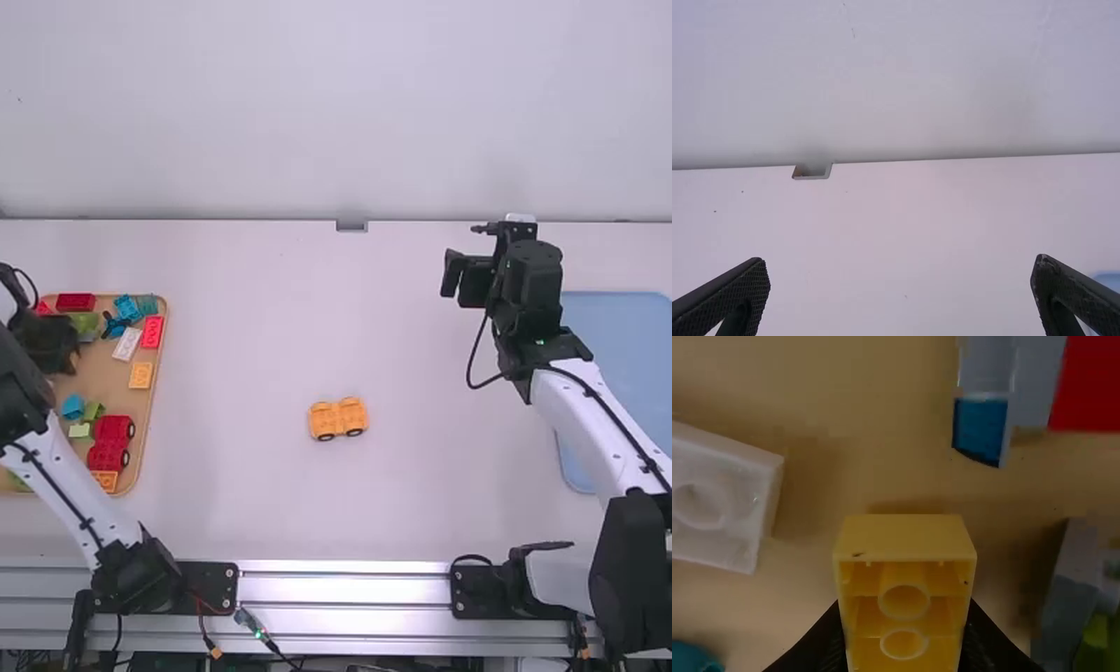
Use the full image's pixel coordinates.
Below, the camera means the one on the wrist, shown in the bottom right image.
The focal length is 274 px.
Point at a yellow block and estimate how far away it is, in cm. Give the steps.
Location: (903, 538)
Edges: (838, 592), (971, 592)
Size in pixels = 971 - 838 = 133 px
True size ≈ 3.2 cm
Distance from the camera = focal length * true size / size in pixels = 274 * 3.2 / 133 = 6.6 cm
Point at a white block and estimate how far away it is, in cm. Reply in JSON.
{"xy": [721, 501], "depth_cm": 6.8}
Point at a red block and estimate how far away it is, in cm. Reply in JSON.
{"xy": [1092, 384], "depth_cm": 5.2}
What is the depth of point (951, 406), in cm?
7.0
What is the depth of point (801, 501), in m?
0.08
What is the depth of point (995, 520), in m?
0.09
